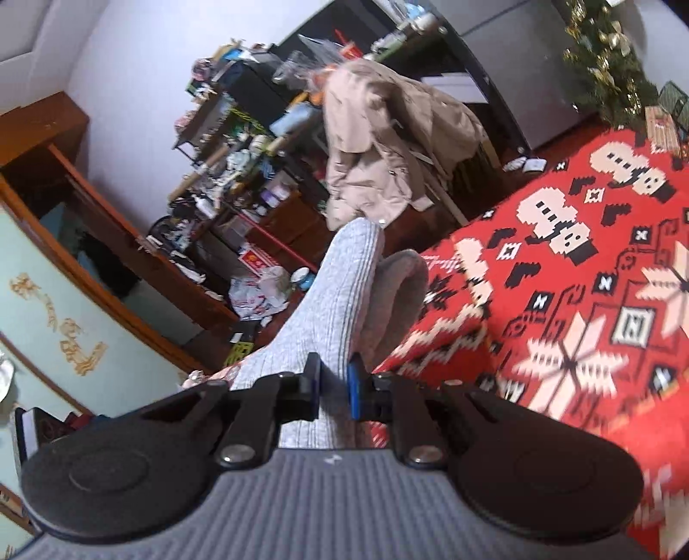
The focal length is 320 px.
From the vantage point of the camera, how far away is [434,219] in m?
1.472

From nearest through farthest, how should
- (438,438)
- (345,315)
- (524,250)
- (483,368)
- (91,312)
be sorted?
(438,438) → (345,315) → (483,368) → (524,250) → (91,312)

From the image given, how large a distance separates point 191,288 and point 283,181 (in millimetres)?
998

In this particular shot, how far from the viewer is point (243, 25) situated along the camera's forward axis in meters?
1.390

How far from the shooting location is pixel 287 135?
1.353m

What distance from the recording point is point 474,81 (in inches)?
41.44

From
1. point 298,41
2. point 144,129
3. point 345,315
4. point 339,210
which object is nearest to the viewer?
point 345,315

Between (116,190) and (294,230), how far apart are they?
183.0cm

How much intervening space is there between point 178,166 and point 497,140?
209.7 cm

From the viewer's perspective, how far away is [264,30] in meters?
1.402

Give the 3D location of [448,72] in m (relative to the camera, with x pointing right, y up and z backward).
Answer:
(0.502, 0.911, -1.094)

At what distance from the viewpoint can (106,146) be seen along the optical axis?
2.035 m

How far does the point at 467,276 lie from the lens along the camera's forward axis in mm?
347

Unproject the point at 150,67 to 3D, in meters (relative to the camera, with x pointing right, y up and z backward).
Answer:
(-1.277, 1.517, -1.596)

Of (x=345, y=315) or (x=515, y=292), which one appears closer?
(x=345, y=315)

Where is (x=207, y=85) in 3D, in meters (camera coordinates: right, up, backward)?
(-0.742, 1.180, -1.543)

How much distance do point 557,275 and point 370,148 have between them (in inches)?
28.89

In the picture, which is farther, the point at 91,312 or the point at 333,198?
the point at 91,312

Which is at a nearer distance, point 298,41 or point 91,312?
point 298,41

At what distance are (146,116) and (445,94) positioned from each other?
2.104m

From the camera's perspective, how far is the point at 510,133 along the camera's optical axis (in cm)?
115.9

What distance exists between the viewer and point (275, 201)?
1.794 metres

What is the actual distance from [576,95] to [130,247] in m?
3.352
